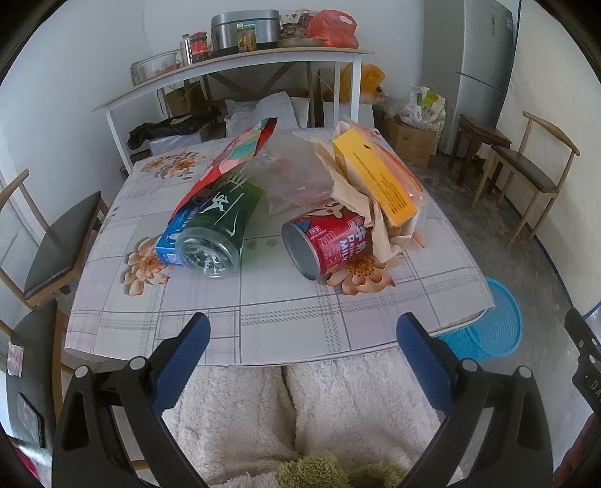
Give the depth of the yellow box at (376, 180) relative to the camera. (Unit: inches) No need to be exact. 9
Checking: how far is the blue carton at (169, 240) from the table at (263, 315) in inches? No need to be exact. 6
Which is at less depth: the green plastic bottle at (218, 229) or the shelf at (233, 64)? green plastic bottle
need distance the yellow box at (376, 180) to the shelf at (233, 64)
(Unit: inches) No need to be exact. 31
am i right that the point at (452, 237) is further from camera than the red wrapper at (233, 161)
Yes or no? yes
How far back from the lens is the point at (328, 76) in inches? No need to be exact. 59
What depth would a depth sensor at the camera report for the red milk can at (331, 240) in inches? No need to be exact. 8
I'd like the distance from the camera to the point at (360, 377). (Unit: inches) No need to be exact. 7
